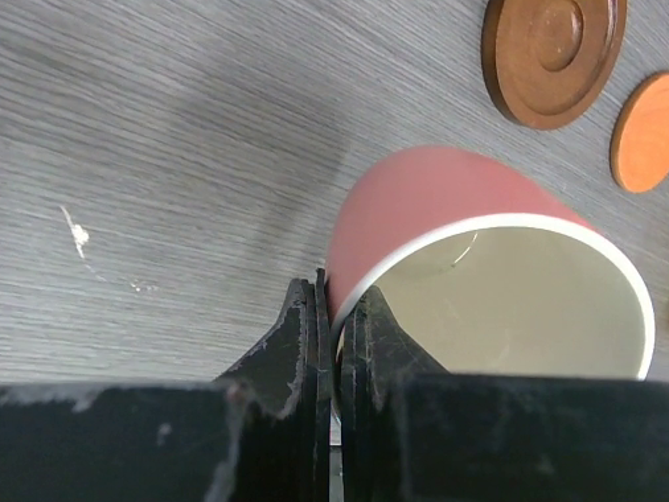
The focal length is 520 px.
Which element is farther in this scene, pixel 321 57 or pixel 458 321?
pixel 321 57

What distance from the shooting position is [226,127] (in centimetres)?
22.5

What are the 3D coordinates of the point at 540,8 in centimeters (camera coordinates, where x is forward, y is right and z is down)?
(27.5, 11.3, -13.3)

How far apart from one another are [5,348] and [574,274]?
0.217 metres

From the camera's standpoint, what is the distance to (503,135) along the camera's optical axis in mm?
307

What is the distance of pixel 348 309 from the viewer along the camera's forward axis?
119 mm

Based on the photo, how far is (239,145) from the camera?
23.1 cm

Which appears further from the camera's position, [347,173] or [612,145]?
[612,145]

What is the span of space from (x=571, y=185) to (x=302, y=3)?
9.27 inches

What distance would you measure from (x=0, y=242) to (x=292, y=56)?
13.9cm

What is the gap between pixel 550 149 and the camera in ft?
1.094

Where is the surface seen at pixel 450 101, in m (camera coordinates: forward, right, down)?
(0.278, 0.063, -0.082)

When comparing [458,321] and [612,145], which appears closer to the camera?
[458,321]

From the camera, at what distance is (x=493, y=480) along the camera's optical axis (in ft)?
0.099

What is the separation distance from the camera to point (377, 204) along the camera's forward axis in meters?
0.149

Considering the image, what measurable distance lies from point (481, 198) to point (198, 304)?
0.164m

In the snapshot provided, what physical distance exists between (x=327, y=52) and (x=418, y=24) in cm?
5.2

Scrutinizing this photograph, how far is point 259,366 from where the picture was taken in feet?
0.287

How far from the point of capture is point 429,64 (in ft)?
0.862

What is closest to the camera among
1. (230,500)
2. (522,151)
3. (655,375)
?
(230,500)

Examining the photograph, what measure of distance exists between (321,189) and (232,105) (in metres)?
0.062

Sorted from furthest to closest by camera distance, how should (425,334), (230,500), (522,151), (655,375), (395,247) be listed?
(655,375) → (522,151) → (425,334) → (395,247) → (230,500)

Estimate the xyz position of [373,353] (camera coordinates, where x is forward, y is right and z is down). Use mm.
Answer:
(92, 7, 18)
